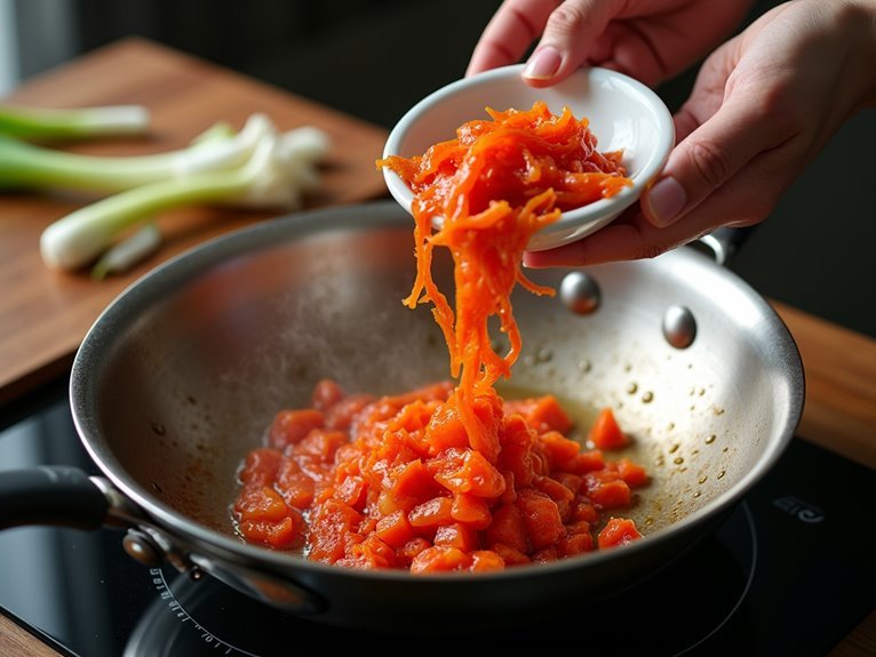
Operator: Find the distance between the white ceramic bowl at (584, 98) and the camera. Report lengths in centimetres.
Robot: 71.0cm
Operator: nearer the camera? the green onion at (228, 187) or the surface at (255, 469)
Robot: The surface at (255, 469)
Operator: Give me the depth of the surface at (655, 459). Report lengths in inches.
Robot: 28.7in
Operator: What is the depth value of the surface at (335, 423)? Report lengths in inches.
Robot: 29.7in
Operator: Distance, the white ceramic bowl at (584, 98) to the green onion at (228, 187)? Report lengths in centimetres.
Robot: 26.2cm
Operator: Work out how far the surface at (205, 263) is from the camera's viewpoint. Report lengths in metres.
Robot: 0.747m
